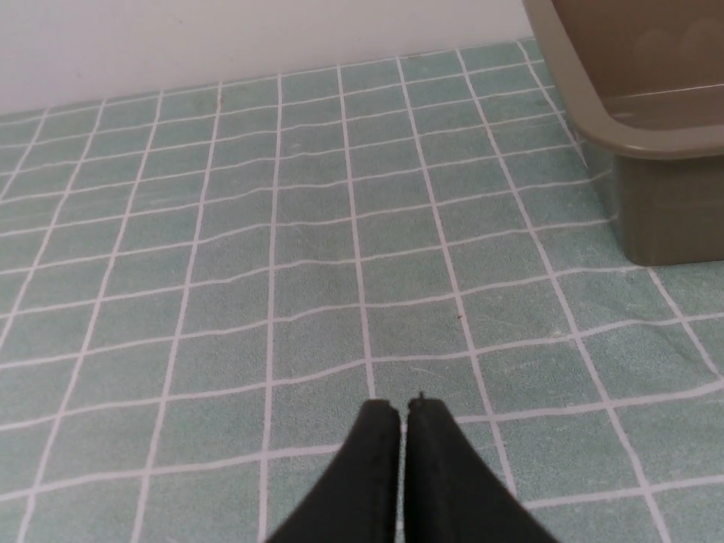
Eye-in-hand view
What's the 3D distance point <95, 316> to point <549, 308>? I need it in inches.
Straight line: 9.1 in.
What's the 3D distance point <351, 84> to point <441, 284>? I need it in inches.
Straight line: 9.7 in.
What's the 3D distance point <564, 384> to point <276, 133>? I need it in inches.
Straight line: 11.3 in.
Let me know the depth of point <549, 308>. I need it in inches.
Its depth is about 12.7 in.
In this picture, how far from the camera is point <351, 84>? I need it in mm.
It's roughly 531 mm from the lens.
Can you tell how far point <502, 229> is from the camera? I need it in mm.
Roughly 371 mm from the viewpoint.
